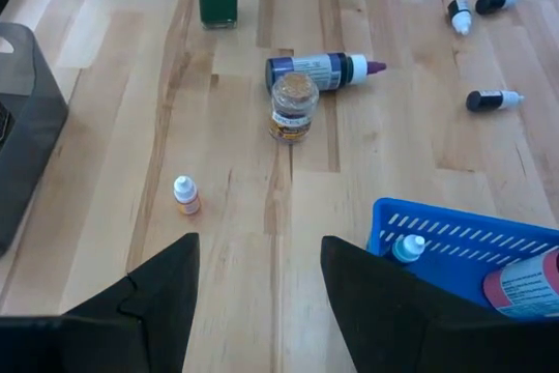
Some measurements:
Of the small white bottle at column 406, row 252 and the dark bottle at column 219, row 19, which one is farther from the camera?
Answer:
The dark bottle.
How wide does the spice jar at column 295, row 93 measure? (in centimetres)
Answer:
3.6 centimetres.
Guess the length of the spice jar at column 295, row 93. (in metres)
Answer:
0.061 metres.
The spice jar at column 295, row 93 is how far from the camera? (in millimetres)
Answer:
273 millimetres.
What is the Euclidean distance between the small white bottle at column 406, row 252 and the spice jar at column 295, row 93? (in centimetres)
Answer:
14.5 centimetres.
